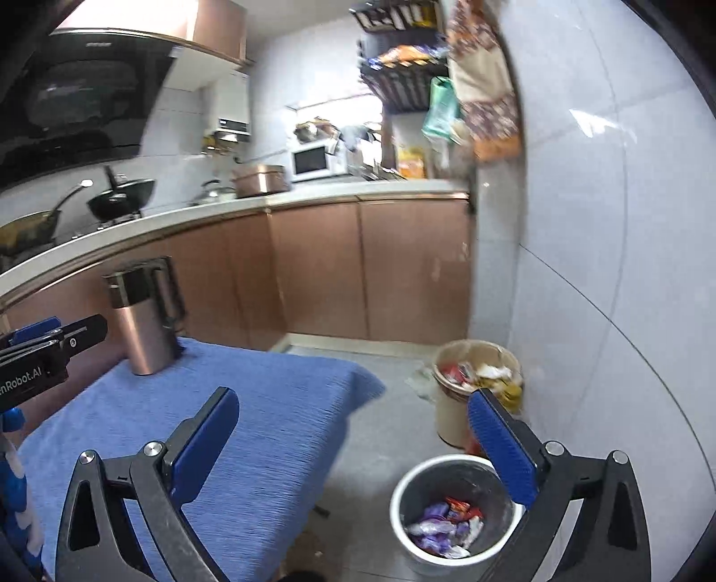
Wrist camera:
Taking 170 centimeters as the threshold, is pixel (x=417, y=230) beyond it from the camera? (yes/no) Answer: No.
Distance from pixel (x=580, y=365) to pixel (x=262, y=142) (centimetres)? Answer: 205.7
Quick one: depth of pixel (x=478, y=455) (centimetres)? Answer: 57.4
